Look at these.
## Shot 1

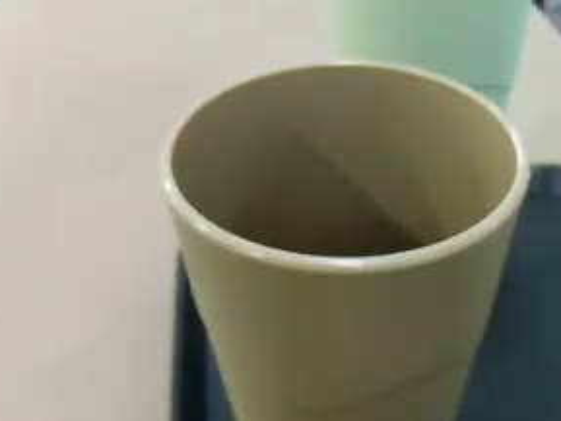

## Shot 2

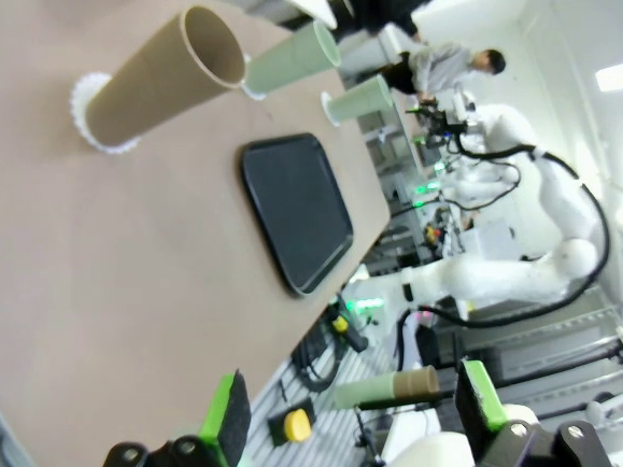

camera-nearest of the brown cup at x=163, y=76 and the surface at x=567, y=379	brown cup at x=163, y=76
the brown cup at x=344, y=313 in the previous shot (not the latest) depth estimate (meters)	0.138
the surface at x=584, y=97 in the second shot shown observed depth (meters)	3.137
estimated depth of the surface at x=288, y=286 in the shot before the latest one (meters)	0.136
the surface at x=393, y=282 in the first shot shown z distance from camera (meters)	0.134
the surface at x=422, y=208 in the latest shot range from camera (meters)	2.512
